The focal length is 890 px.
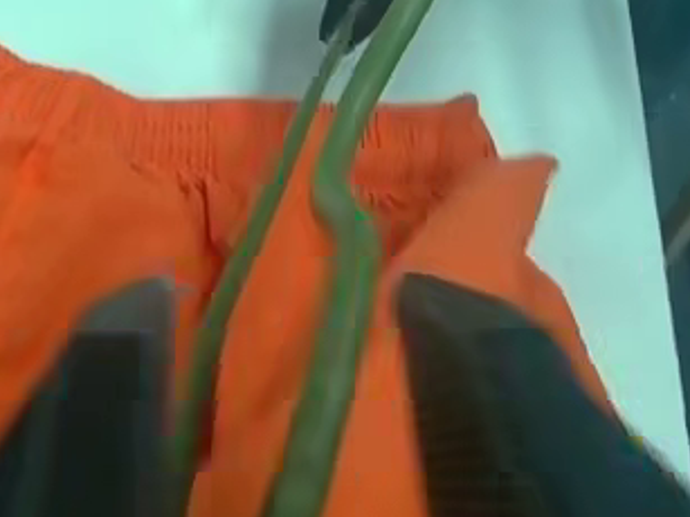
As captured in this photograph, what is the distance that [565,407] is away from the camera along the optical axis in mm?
74

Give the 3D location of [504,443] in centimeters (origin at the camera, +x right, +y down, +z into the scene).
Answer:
(1.2, 1.4, 7.1)

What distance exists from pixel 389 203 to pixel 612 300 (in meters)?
0.079

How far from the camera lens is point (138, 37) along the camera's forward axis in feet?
1.026

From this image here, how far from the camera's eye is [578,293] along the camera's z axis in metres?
0.285

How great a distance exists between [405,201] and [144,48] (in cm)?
11.8

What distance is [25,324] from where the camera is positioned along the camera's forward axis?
20.1 centimetres

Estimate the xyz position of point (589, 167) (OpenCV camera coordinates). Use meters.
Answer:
(0.084, -0.032, 0.322)

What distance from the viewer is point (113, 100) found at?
9.69 inches

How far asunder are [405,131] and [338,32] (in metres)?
0.035

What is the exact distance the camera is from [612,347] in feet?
0.901

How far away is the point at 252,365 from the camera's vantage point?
204mm

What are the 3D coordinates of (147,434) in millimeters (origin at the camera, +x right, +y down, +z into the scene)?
(-16, 14, 69)

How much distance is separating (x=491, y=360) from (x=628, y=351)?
0.209 meters

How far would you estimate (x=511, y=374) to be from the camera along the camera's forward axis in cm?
7.7

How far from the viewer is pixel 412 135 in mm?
262
